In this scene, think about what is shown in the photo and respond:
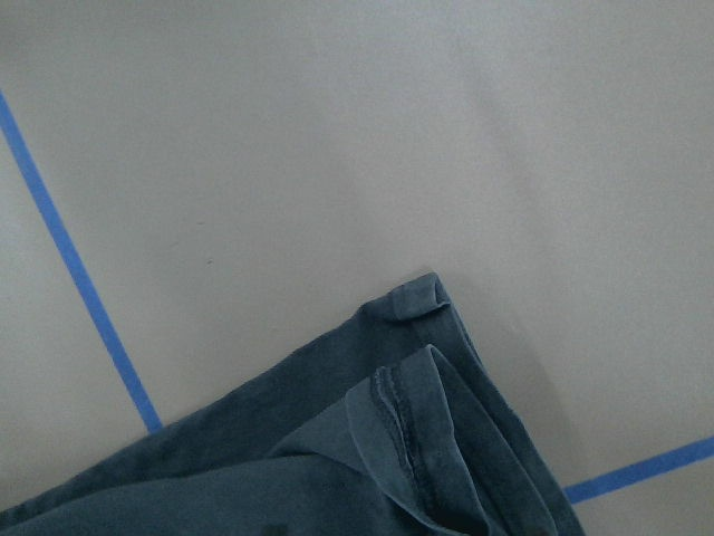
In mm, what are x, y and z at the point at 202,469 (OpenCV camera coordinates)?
(-85, 110, 280)

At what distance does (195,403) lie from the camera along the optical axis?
0.283 meters

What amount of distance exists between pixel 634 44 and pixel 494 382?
0.172 m

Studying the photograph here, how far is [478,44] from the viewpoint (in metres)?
0.246

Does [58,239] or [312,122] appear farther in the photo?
[58,239]

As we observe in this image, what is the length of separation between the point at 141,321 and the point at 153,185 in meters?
0.074

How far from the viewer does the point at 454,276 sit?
25.7 cm

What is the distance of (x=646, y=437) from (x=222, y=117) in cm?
26.5

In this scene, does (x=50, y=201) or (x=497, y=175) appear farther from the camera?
(x=50, y=201)

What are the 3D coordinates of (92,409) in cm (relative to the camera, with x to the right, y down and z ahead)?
(-15.1, 8.1, 29.2)

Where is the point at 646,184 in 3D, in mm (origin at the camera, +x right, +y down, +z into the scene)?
(135, -38, 241)

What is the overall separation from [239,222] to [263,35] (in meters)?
0.095

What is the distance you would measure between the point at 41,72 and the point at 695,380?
369mm

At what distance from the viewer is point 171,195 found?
10.77 inches

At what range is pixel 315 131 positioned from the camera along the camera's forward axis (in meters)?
0.260

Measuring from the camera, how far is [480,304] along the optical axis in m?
0.256

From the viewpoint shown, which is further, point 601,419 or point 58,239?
point 58,239

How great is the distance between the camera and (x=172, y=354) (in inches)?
11.11

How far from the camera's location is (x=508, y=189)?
25.0 centimetres

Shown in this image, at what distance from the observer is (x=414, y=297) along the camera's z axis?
252mm

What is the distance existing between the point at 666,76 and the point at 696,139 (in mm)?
32
